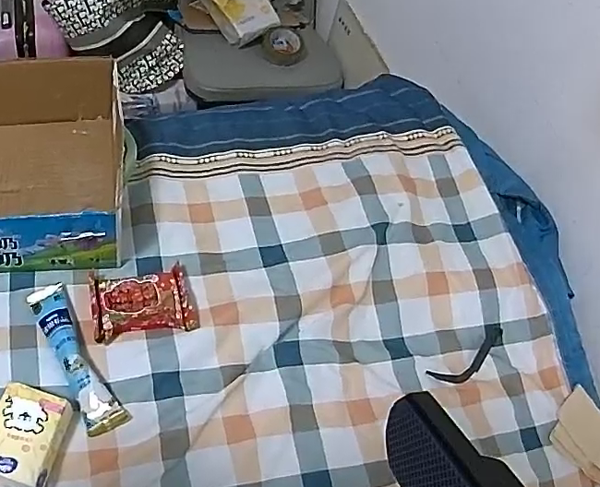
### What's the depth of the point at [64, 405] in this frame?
0.484 metres

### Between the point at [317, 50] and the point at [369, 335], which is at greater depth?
The point at [317, 50]

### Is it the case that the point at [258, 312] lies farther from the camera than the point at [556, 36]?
No

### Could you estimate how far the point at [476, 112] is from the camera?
0.970 metres

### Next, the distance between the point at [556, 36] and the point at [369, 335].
0.515 metres

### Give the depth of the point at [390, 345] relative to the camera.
0.674 metres

